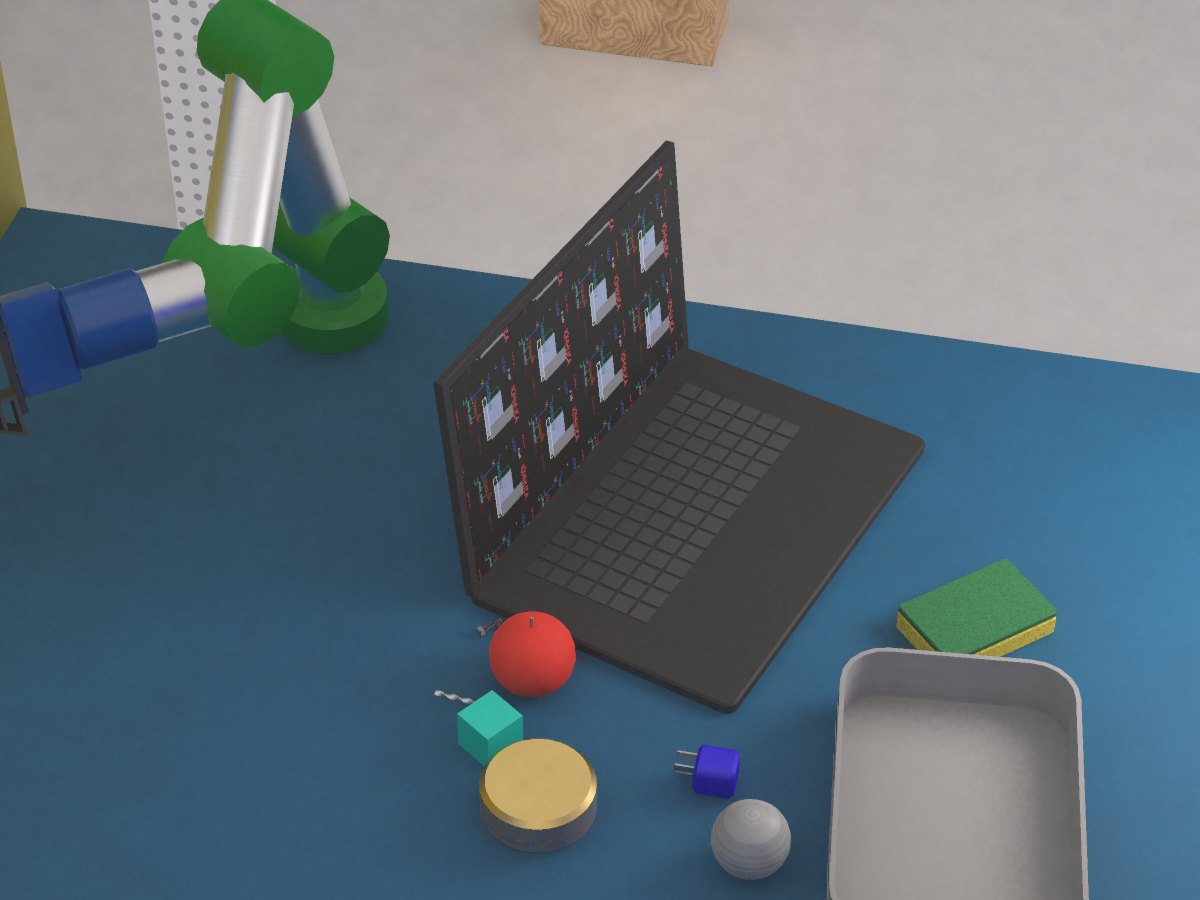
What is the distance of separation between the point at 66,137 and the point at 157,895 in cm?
195.7

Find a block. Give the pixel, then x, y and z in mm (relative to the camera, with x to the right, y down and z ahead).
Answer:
(488,726), at (-82, 204, 1897)

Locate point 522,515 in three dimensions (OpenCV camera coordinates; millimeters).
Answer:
(-62, 52, 2059)

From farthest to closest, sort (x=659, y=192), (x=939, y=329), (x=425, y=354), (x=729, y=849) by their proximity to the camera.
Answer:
1. (x=939, y=329)
2. (x=425, y=354)
3. (x=659, y=192)
4. (x=729, y=849)

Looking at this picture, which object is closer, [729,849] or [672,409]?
[729,849]

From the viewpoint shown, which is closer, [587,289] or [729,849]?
[729,849]

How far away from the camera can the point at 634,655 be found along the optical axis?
6.495ft

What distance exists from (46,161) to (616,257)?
1672mm

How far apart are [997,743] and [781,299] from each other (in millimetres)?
1465

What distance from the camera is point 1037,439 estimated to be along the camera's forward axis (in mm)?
2180

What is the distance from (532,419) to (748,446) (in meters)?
0.22

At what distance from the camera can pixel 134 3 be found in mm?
3827

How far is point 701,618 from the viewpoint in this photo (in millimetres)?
2009

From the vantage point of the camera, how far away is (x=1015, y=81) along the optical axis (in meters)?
3.70

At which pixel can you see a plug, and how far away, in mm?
(712, 770), 1875 mm

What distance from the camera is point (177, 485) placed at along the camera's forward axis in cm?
213.2

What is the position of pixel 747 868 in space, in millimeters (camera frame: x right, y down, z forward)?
(103, 294, 1807)

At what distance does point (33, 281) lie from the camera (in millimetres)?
2325

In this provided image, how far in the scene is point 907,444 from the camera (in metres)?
2.16
